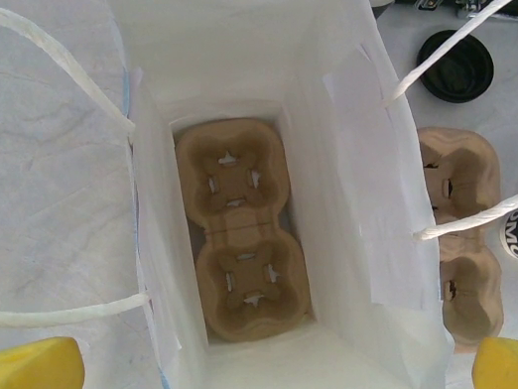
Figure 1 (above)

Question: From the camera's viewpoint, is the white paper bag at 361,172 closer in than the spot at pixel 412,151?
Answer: nope

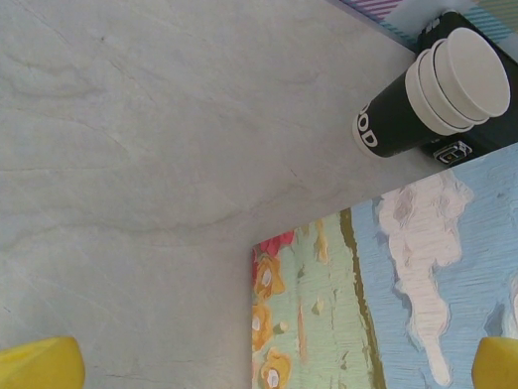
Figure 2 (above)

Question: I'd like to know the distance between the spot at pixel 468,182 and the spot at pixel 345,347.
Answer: 0.116 meters

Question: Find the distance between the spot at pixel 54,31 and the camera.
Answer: 0.330 meters

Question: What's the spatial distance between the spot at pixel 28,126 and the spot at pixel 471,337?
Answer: 0.317 meters

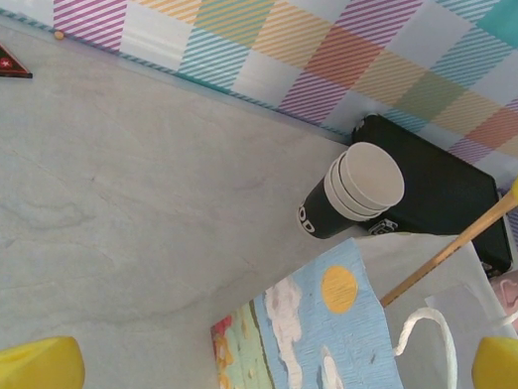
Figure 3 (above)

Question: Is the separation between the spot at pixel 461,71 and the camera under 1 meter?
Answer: yep

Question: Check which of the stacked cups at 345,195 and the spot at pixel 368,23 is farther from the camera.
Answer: the spot at pixel 368,23

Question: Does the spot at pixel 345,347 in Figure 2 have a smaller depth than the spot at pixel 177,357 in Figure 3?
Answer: yep

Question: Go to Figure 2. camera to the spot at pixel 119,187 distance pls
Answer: 0.314 meters

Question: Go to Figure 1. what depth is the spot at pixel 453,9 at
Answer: 0.474 meters

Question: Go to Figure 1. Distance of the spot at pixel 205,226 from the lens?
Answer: 0.375 meters

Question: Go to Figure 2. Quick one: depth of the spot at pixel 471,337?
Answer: 0.162 meters

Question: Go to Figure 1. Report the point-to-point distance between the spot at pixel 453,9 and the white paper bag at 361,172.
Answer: 0.387 meters

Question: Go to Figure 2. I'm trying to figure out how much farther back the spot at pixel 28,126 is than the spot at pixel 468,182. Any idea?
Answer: 0.119 meters

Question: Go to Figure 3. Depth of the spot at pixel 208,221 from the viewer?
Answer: 0.505 meters

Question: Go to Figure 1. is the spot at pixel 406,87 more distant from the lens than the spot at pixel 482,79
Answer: nope

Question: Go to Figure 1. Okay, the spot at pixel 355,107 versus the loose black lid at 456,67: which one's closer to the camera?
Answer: the spot at pixel 355,107

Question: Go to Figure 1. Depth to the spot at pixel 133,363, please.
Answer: 0.393 meters

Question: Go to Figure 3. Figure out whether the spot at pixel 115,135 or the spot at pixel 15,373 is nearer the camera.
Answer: the spot at pixel 15,373

